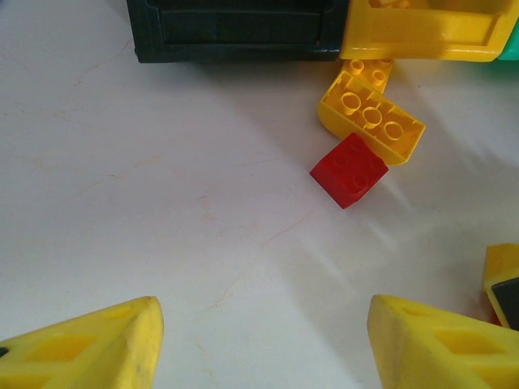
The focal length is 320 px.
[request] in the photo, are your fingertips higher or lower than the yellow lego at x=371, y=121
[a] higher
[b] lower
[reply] b
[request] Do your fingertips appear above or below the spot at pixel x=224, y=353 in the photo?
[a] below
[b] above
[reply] b
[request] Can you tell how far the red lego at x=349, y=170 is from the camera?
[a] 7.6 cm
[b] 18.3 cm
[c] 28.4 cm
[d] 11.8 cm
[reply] b
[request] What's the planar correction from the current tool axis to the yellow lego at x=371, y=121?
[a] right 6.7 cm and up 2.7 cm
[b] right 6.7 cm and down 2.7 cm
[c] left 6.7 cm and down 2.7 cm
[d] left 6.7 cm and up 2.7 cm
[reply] a
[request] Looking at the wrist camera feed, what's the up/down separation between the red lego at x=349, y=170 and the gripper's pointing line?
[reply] Up 0.5 cm.
